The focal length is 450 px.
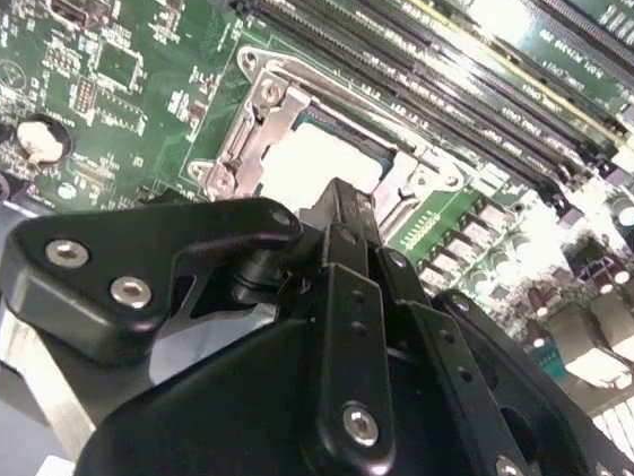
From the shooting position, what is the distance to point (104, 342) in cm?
6.7

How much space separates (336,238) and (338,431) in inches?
2.46

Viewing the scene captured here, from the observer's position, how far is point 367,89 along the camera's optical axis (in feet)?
0.55

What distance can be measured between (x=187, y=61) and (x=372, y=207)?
0.09 metres

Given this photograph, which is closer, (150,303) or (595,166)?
(150,303)

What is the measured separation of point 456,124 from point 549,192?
47 mm

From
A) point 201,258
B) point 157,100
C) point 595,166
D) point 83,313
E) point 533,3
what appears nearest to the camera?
point 83,313

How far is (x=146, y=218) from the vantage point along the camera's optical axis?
87 millimetres

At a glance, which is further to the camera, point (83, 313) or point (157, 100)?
point (157, 100)

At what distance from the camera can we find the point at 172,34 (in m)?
0.17

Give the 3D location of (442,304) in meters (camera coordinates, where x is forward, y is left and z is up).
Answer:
(0.117, -0.033, -0.017)

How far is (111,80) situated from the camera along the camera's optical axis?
0.18 meters

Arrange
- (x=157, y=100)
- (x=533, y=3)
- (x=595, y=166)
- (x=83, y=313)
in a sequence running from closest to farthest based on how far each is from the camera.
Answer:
(x=83, y=313), (x=533, y=3), (x=595, y=166), (x=157, y=100)

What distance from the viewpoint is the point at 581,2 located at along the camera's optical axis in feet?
0.47

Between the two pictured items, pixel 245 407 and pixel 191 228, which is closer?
pixel 245 407

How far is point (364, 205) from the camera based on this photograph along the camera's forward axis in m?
0.15

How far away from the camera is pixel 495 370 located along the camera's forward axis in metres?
0.10

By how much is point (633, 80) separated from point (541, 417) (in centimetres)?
12.3

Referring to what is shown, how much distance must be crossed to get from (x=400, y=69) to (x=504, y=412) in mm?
119

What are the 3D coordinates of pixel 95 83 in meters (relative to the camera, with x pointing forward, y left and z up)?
(0.181, 0.091, 0.064)

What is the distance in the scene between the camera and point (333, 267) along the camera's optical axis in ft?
0.32

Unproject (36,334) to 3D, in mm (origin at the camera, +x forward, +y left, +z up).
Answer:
(68, 43, -15)
